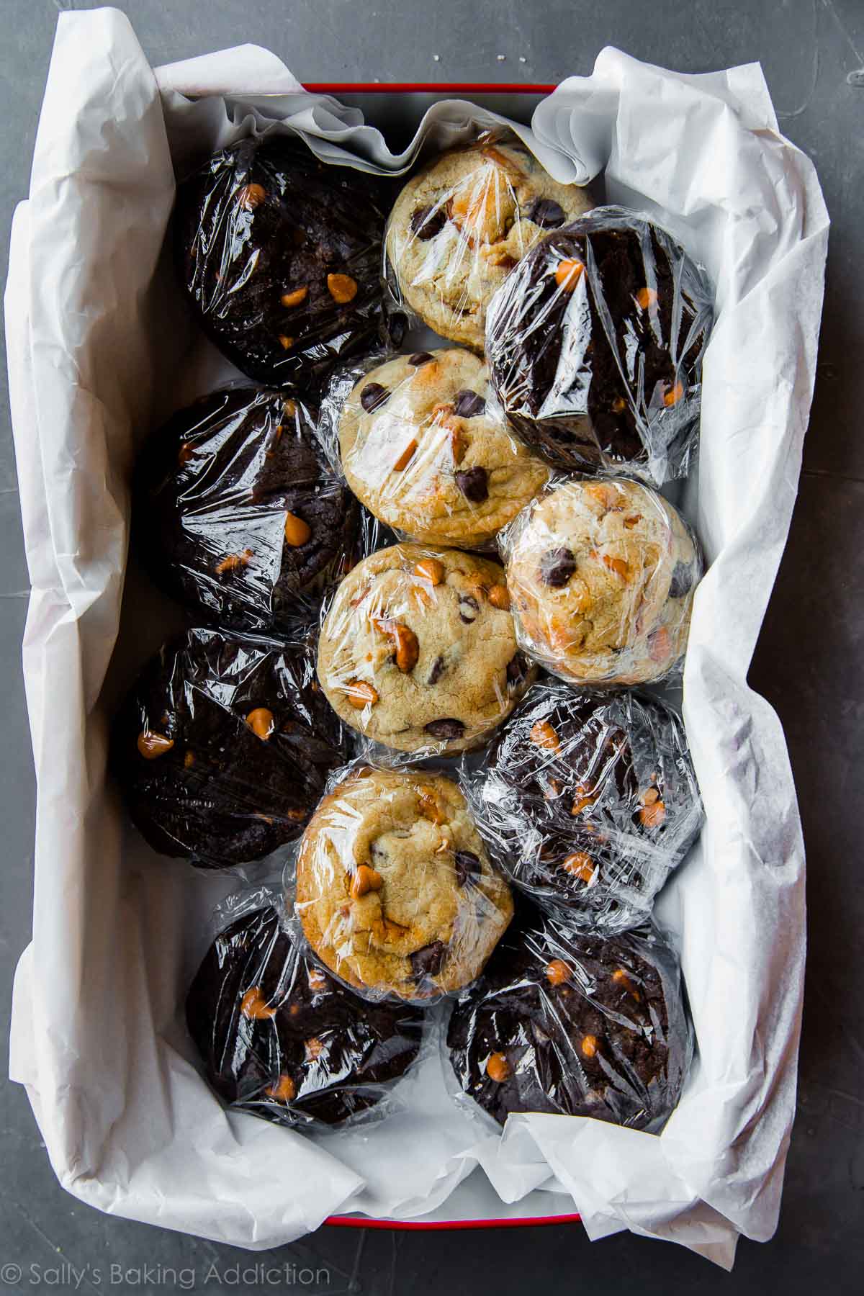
hey which is further back, the cookie wrapped in plastic wrap located at 603,348 or the surface at 841,844
the surface at 841,844
Say how far the golden brown cookie located at 399,885 is from the cookie wrapped in plastic wrap located at 603,348. I need it in cm.
17.5 cm
Depth to the red rim of tin box, please. I need it in cm.
39.2 cm
Judge whether the golden brown cookie located at 399,885 lies more than 23 cm away from the camera. Reply YES or NO.
YES
Depth reading at the surface at 834,30, in cm?
44.1 cm
